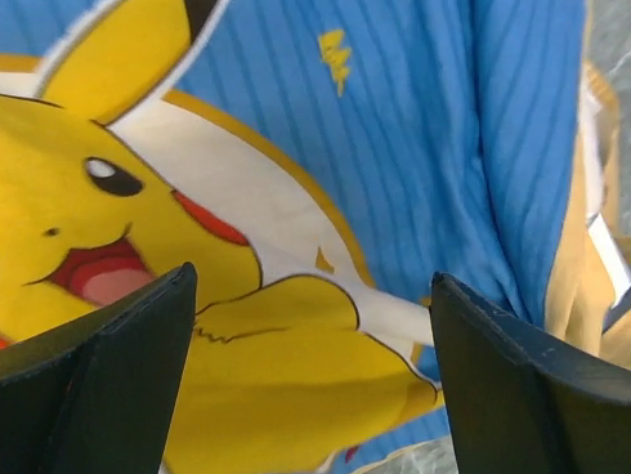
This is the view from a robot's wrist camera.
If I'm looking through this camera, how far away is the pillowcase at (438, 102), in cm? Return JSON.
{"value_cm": 22.2}

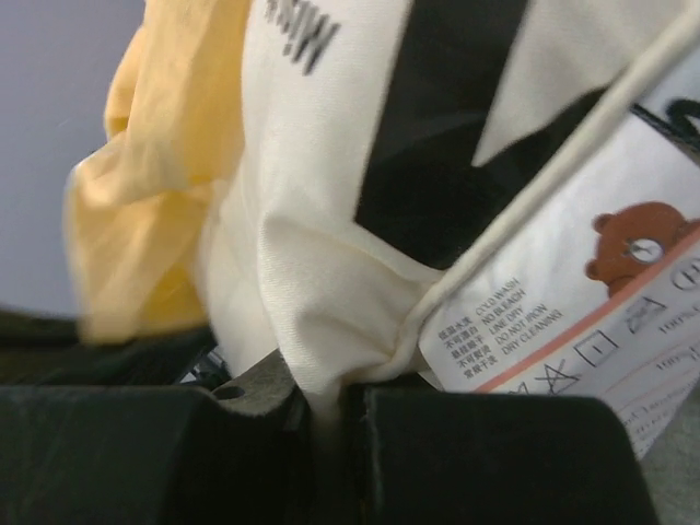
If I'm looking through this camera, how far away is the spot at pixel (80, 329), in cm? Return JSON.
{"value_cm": 21.6}

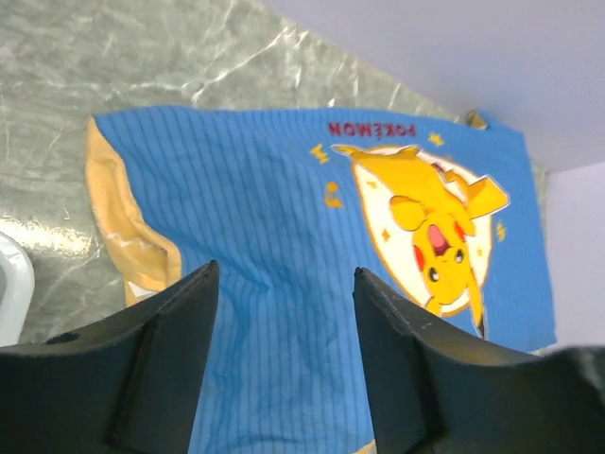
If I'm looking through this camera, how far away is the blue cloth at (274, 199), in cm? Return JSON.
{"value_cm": 38.2}

